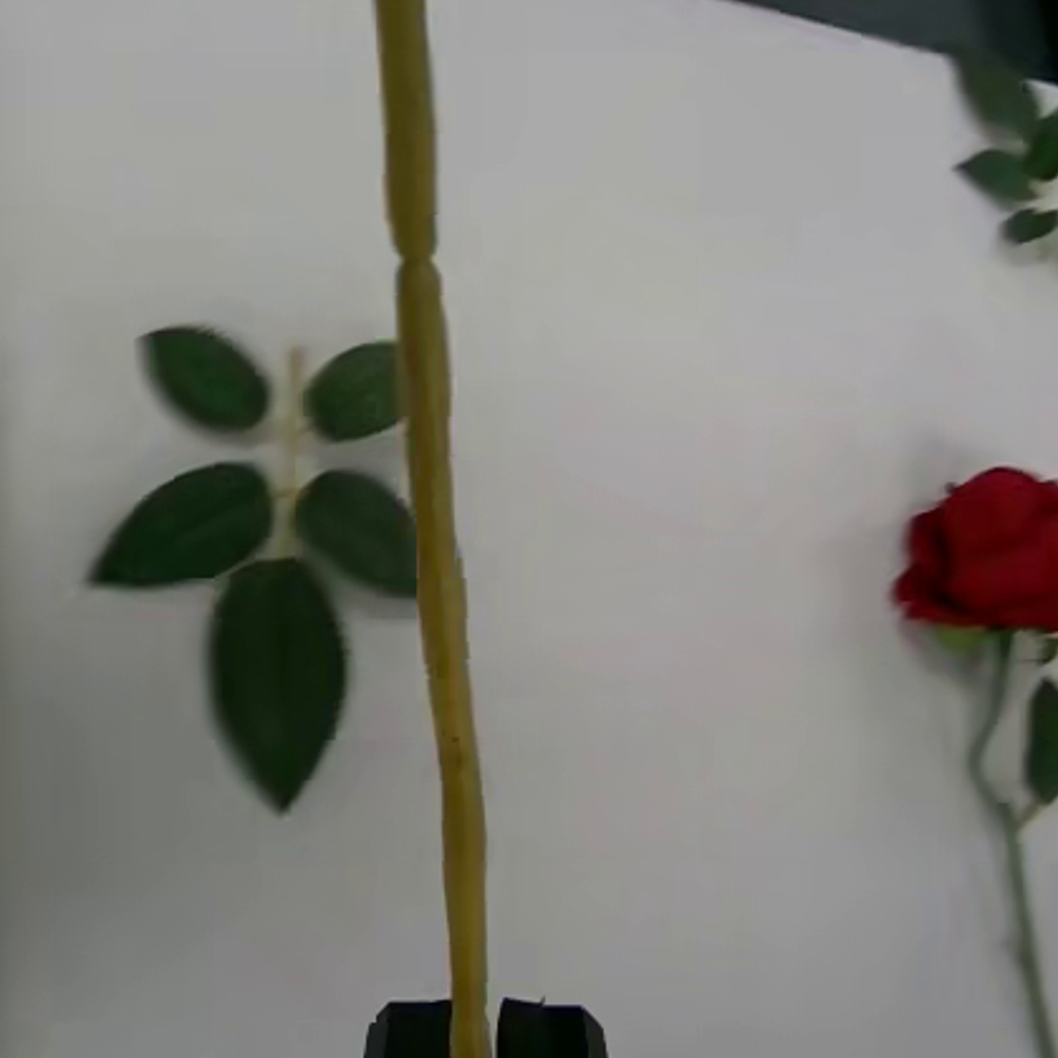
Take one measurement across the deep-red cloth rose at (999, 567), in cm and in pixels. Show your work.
Real span: about 6.7 cm
Edges: (997, 628), (1004, 469)
Apparent span = sqrt((1004 - 997)^2 + (628 - 469)^2) = 159 px
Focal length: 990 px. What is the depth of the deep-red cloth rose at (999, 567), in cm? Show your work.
Depth = focal length * real span / apparent span = 990 * 6.7 / 159 = 41.7 cm
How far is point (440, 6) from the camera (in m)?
0.404
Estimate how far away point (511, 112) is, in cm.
40.7
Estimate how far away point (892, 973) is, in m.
0.388
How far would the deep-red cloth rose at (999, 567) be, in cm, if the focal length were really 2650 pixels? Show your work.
Depth = focal length * real span / apparent span = 2650 * 6.7 / 159 = 111.7 cm
